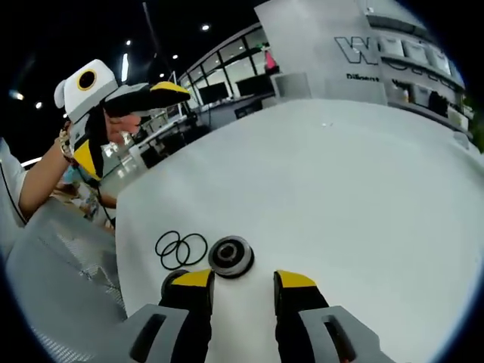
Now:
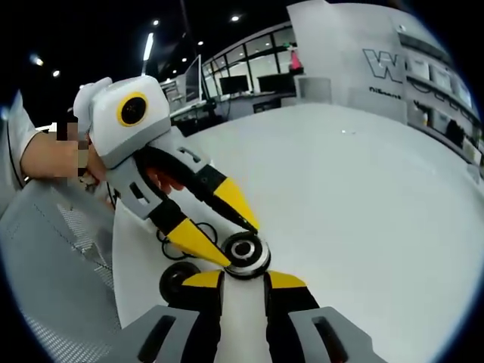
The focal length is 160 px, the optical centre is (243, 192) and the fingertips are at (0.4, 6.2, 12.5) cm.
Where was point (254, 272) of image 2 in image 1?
[241, 271]
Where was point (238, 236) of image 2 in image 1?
[223, 240]
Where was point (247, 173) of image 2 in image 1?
[232, 180]
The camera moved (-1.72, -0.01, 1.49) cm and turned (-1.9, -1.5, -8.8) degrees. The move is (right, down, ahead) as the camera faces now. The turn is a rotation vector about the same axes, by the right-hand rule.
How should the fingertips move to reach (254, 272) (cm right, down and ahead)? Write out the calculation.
Same point in image 1: (241, 271)
Lens distortion: too large to triangulate
Depth ≈ 11.3 cm
Right of the camera ≈ 0.8 cm
Down from the camera ≈ 6.2 cm
Offset = (right, down, depth) - fingertips = (0.8, 6.2, 11.3) - (0.4, 6.2, 12.5) = (0.4, 0.0, -1.2) cm
If I closed now, would that point be between the fingertips? yes
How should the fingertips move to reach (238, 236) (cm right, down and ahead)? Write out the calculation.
Same point in image 1: (223, 240)
Lens distortion: small
Without the rotation = (223, 240) rotated by (1.9, 1.5, 8.8) degrees = (221, 231)
Disparity in x = 221 - 238 = -17 px
Pixels from centre = 221 - 243 = -22 px
Depth = (focal length · move right - pixels from centre · move ahead) / disparity = (160 · (-1.72) - (-22) · 1.49) / (-17) = (-275.2 - (-32.78)) / (-17) = -242.42 / (-17) = 14.3 cm
Right of the camera = (x - centre x) · depth / focal length = (238 - 243) · 14.3 / 160 = -0.4 cm
Down from the camera = (y - centre y) · depth / focal length = (236 - 192) · 14.3 / 160 = 3.9 cm
Offset = (right, down, depth) - fingertips = (-0.4, 3.9, 14.3) - (0.4, 6.2, 12.5) = (-0.8, -2.3, 1.8) cm
If I closed now, would that point be between the fingertips? no
